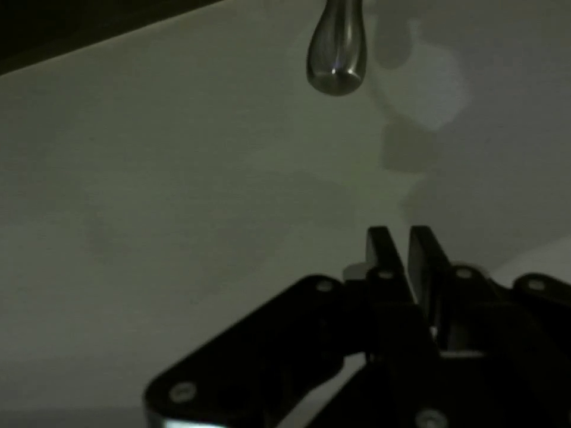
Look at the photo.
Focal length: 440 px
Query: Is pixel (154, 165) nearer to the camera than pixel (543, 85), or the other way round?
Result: Pixel (543, 85).
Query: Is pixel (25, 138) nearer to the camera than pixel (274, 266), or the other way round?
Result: Pixel (274, 266).
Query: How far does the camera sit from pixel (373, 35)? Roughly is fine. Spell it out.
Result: Thirteen inches.
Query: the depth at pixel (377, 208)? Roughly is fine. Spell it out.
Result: Twelve inches.
